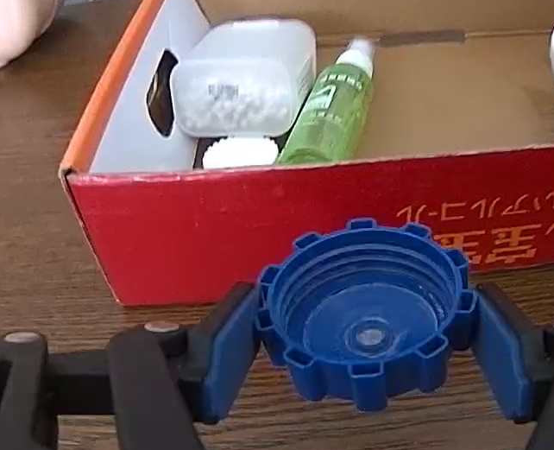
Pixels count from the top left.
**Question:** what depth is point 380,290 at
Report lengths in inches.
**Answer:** approx. 6 inches

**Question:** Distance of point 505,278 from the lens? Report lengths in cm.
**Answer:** approx. 26 centimeters

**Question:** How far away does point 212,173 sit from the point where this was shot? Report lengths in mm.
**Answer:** approx. 217 millimeters

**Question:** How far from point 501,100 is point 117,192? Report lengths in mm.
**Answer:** approx. 237 millimeters

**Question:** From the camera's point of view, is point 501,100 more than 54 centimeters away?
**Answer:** nope

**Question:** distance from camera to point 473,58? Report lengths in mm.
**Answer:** approx. 396 millimeters

